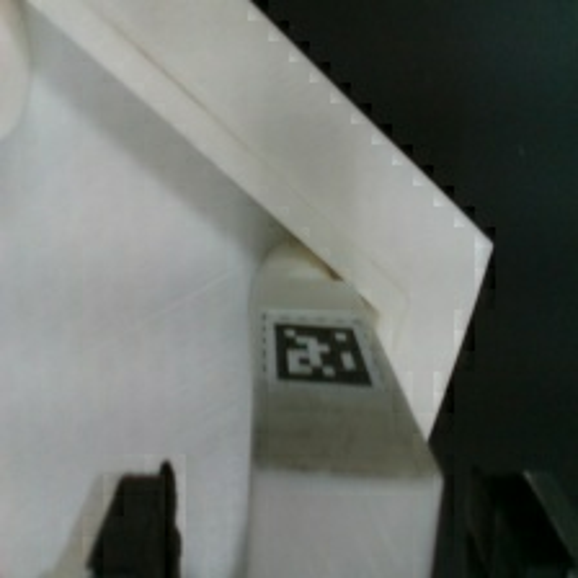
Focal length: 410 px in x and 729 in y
Prompt: What's the camera's distance to the spot at pixel (499, 282)?
Options: 16.3 cm | 23.7 cm
Response: 16.3 cm

Prompt: How far away from the viewer does the spot at pixel (341, 68) sit?
Options: 9.6 cm | 14.5 cm
Response: 14.5 cm

Prompt: depth of the spot at pixel (375, 189)
Options: 12.3 cm | 21.8 cm
Response: 12.3 cm

Prompt: So how far away from us is the spot at pixel (491, 298) in this picture?
Options: 16.4 cm | 34.9 cm
Response: 16.4 cm

Prompt: If I'm looking through this camera, how far away is the spot at pixel (47, 326)?
Options: 8.4 cm | 25.1 cm | 4.8 cm | 14.5 cm
Response: 14.5 cm

Prompt: For the log: distance between the spot at pixel (47, 326) and the spot at pixel (499, 282)?
Options: 23.9 cm | 8.7 cm | 12.2 cm | 17.0 cm
Response: 17.0 cm

